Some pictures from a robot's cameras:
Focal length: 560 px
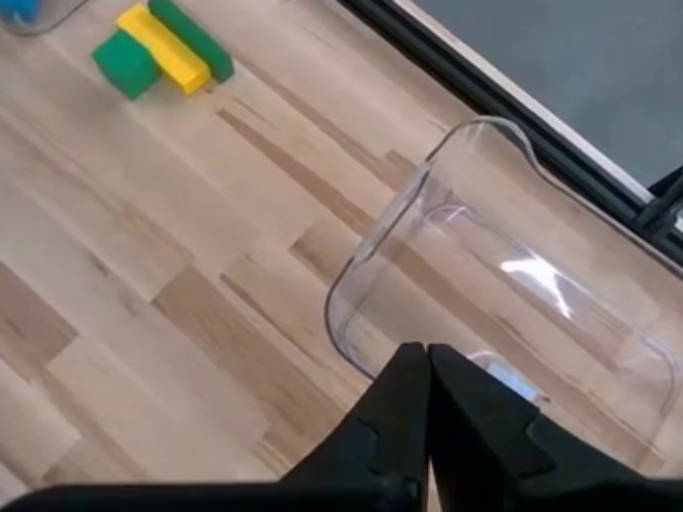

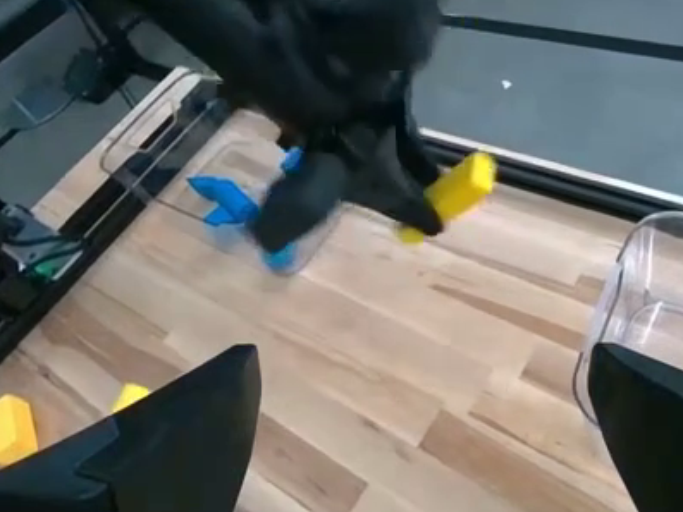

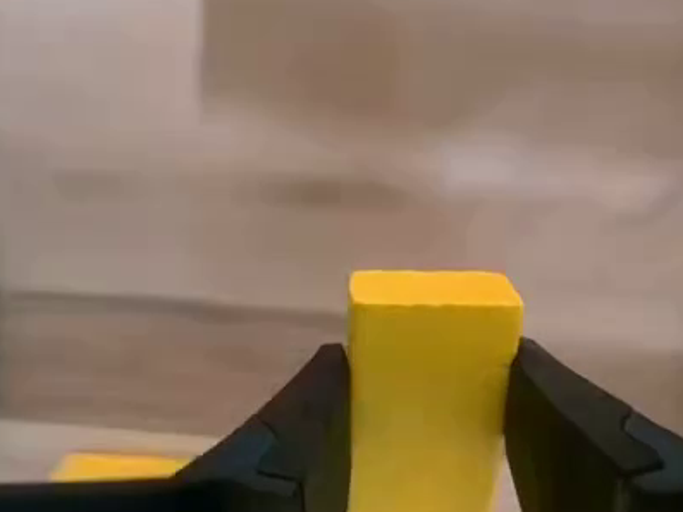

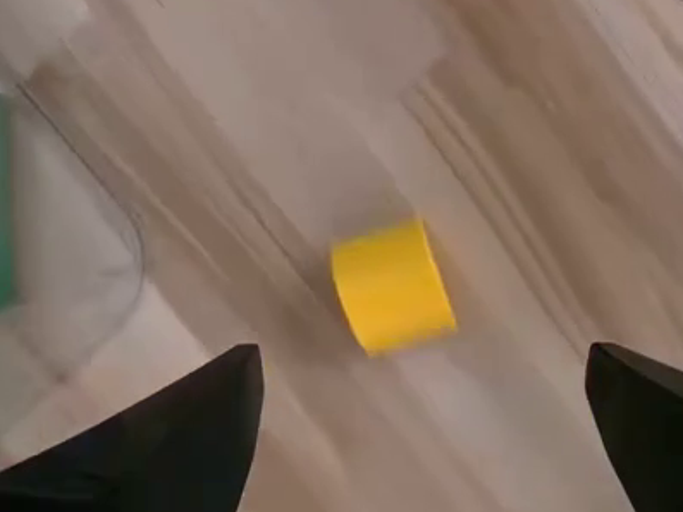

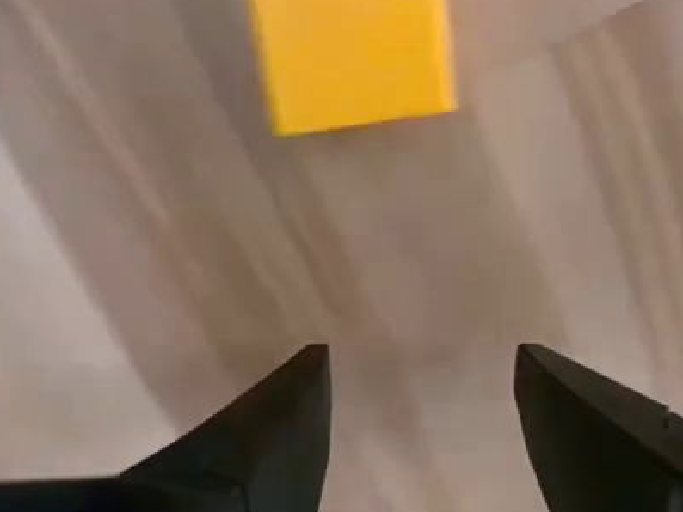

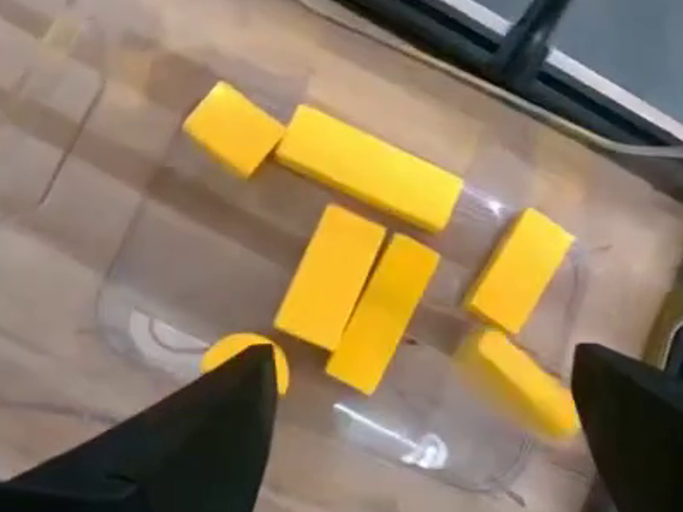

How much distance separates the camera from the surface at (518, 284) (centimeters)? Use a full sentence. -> Looking through the camera, the surface at (518, 284) is about 27 centimeters away.
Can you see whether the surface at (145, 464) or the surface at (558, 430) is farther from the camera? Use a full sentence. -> Measured from the camera, the farther of the surface at (145, 464) and the surface at (558, 430) is the surface at (558, 430).
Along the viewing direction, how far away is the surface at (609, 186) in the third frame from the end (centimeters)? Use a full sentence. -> The surface at (609, 186) in the third frame from the end sits 17 centimeters from the camera.
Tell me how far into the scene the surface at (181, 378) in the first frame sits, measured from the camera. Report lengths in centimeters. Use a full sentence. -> The camera is separated from the surface at (181, 378) in the first frame by 38 centimeters.
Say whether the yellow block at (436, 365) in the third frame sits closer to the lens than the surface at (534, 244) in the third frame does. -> Yes.
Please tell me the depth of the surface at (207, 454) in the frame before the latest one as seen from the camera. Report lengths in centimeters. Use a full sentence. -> The surface at (207, 454) in the frame before the latest one sits 6 centimeters from the camera.
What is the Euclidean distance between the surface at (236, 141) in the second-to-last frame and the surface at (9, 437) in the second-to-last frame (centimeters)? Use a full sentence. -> The 3D distance between the surface at (236, 141) in the second-to-last frame and the surface at (9, 437) in the second-to-last frame comes to 8 centimeters.
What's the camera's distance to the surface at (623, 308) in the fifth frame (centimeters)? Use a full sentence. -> Seen from the camera, the surface at (623, 308) in the fifth frame lies at a depth of 11 centimeters.
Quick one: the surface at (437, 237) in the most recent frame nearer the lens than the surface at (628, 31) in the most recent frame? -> Yes.
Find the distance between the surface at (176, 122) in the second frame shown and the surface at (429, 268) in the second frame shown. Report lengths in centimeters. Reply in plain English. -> Straight-line distance, the surface at (176, 122) in the second frame shown to the surface at (429, 268) in the second frame shown: 44 centimeters.
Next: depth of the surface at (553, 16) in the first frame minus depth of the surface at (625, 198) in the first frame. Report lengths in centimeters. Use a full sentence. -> The depth gap between the surface at (625, 198) in the first frame and the farther surface at (553, 16) in the first frame is 113 centimeters.
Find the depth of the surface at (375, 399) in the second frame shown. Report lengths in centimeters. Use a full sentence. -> The camera sees the surface at (375, 399) in the second frame shown at a depth of 48 centimeters.
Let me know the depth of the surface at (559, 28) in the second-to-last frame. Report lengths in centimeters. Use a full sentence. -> The camera's distance to the surface at (559, 28) in the second-to-last frame comes out to 10 centimeters.
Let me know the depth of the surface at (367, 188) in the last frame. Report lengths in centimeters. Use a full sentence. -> The picture puts the surface at (367, 188) in the last frame at a depth of 27 centimeters.
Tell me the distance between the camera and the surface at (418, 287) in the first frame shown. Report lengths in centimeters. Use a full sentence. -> The estimated depth of the surface at (418, 287) in the first frame shown from the camera is 40 centimeters.
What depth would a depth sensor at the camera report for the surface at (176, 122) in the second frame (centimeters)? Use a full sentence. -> The distance from the camera to the surface at (176, 122) in the second frame is 79 centimeters.
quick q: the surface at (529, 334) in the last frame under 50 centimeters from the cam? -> Yes.
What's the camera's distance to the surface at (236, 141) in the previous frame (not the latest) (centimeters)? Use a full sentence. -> Measured from the camera, the surface at (236, 141) in the previous frame (not the latest) is 11 centimeters away.
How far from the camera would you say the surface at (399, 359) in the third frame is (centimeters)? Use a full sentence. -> The z-distance from the camera to the surface at (399, 359) in the third frame is 9 centimeters.
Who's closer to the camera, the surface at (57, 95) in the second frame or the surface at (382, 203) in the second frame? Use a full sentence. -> Comparing how far the surface at (57, 95) in the second frame and the surface at (382, 203) in the second frame are from the camera, the nearer is the surface at (382, 203) in the second frame.
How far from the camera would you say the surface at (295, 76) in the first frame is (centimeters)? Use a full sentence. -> The depth of the surface at (295, 76) in the first frame is 44 centimeters.
